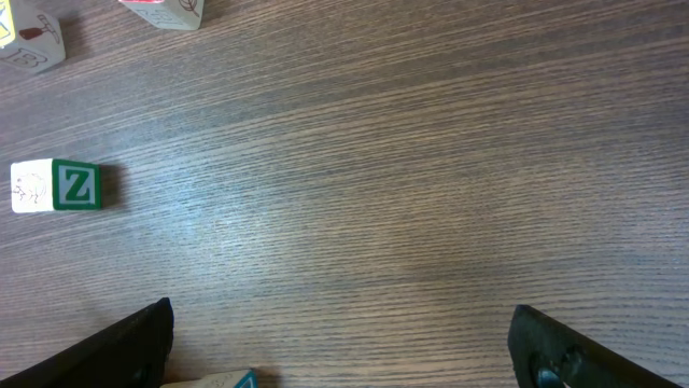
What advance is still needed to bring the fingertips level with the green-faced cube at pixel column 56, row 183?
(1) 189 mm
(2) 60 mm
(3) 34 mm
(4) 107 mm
(4) 107 mm

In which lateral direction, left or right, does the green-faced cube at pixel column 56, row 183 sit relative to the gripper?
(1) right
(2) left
(2) left

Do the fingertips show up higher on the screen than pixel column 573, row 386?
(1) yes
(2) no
(1) yes

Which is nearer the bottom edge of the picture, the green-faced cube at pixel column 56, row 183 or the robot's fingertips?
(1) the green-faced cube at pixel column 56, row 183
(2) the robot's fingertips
(2) the robot's fingertips

